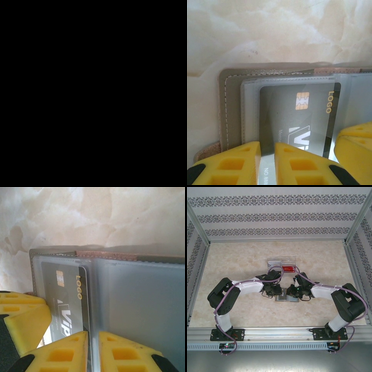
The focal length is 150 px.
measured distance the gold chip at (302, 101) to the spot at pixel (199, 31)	0.068 m
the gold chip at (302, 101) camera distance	0.096 m
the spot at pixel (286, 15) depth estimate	0.084 m
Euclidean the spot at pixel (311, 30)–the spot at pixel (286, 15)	0.019 m
